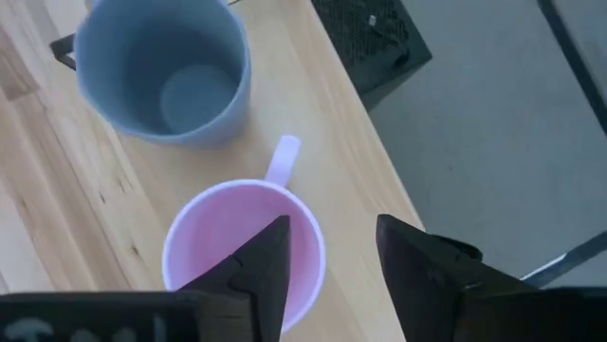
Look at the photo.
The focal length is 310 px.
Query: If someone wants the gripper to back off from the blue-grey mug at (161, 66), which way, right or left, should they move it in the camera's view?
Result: right
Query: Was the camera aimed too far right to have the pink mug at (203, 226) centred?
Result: yes
